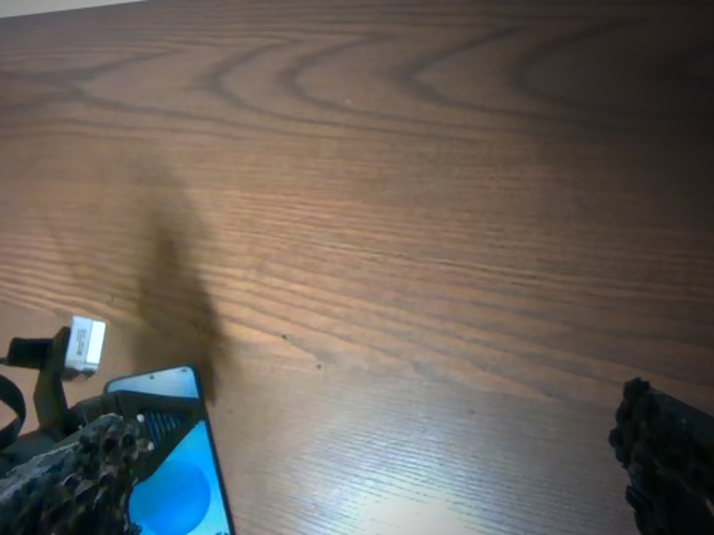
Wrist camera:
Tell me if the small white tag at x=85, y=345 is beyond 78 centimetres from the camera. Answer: no
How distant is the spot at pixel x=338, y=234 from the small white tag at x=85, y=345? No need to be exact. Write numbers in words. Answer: twenty-one centimetres
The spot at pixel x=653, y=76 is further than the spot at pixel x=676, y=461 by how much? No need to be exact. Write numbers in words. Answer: twenty-seven centimetres
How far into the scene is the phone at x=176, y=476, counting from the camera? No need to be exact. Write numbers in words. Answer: thirty-six centimetres
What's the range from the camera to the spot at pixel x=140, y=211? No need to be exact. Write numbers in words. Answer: forty-eight centimetres
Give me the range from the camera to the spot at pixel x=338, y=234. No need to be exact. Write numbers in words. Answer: forty-one centimetres
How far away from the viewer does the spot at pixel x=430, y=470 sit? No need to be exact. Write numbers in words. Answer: thirty-six centimetres
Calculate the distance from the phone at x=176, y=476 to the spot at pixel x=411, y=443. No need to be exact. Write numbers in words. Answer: eighteen centimetres
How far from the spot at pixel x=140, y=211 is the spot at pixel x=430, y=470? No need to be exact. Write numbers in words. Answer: thirty-six centimetres
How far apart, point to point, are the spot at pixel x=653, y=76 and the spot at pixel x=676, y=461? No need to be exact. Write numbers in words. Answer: thirty-six centimetres
